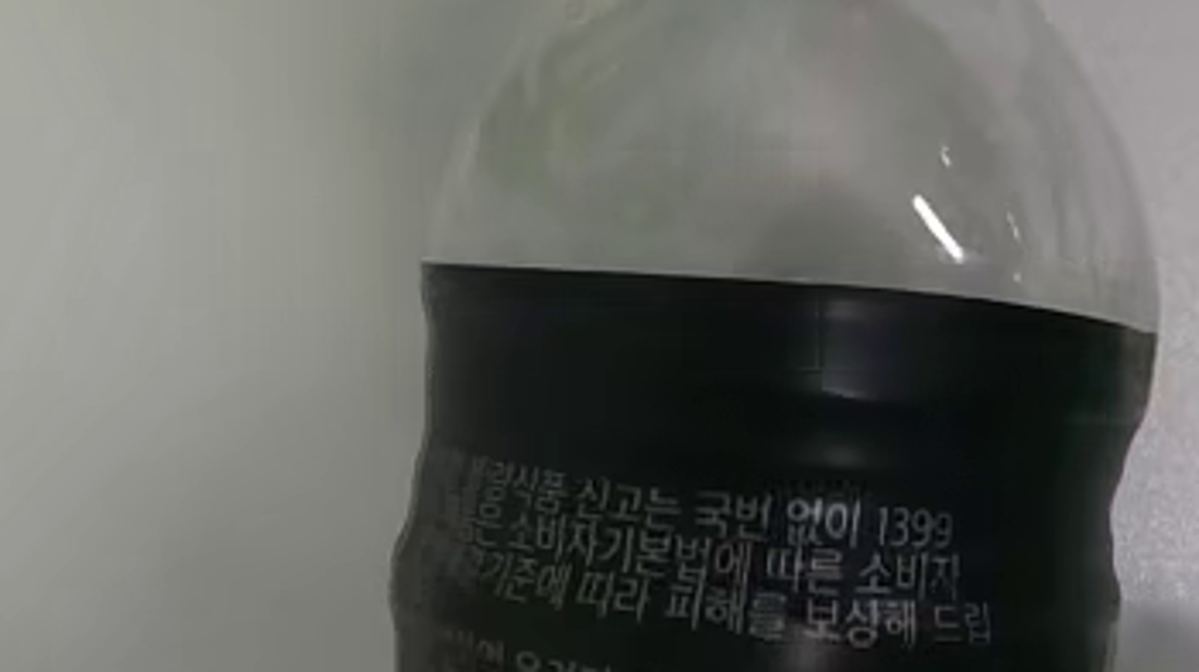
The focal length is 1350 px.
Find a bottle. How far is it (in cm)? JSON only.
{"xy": [755, 601], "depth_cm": 10.0}
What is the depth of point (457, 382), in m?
0.115
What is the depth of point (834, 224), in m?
0.108
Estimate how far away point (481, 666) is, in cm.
10.8
